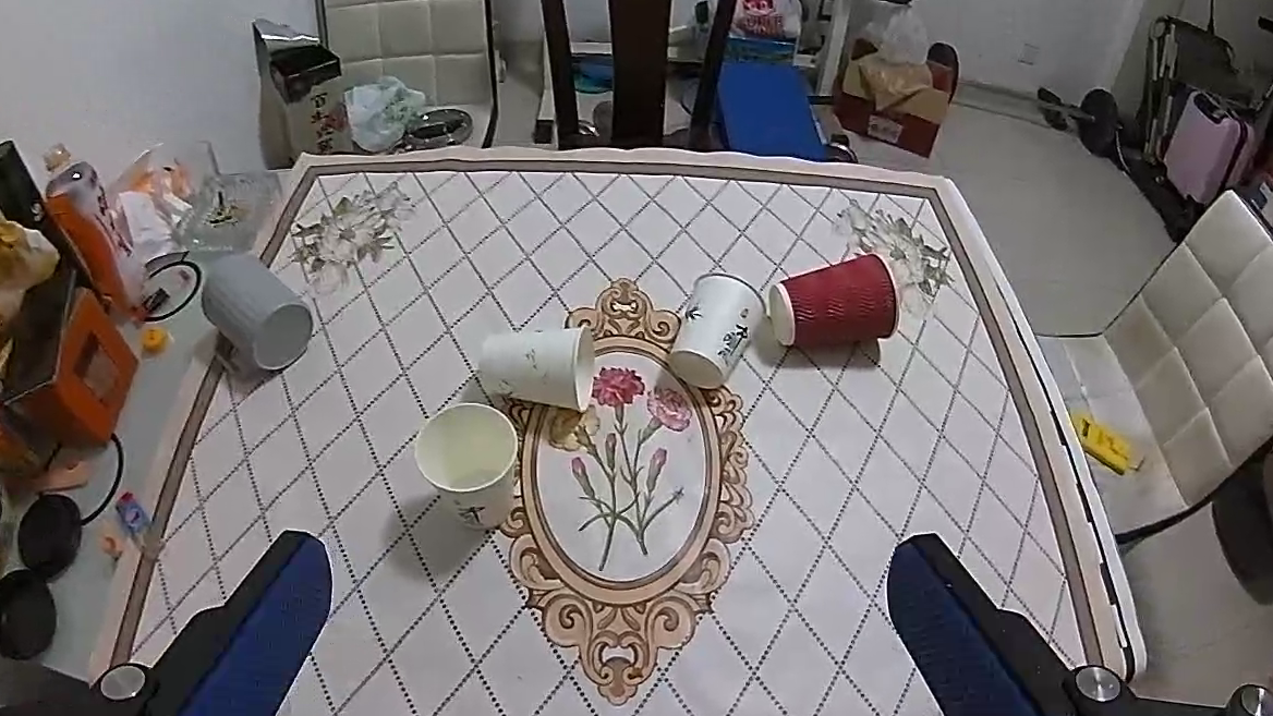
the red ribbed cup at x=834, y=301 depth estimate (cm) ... 59.9
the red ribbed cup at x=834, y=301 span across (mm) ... 80
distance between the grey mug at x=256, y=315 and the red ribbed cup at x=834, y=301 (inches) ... 21.1
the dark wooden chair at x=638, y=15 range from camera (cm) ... 127.5
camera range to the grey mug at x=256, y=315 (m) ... 0.561
